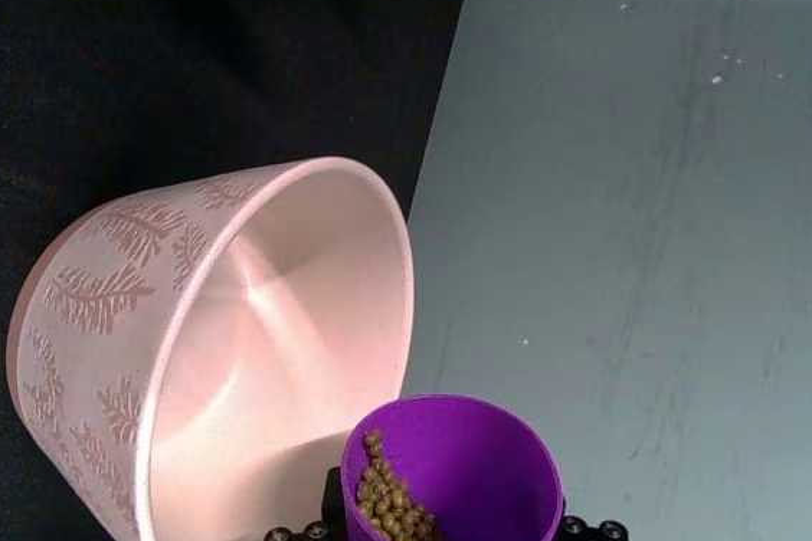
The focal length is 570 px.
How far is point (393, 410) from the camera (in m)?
0.161
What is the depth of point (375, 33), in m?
0.307
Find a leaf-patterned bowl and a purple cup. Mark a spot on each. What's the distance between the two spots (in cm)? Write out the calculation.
Leaf-patterned bowl: at (210, 327), depth ~ 21.9 cm
Purple cup: at (474, 464), depth ~ 15.9 cm
Gap in the image plane ~ 10.0 cm
Depth gap = 21.9 - 15.9 = 6.0 cm
Straight-line distance = sqrt(gap in the image plane**2 + depth gap**2) = sqrt(10.0**2 + 6.0**2) = 11.7 cm
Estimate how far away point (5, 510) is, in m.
0.166
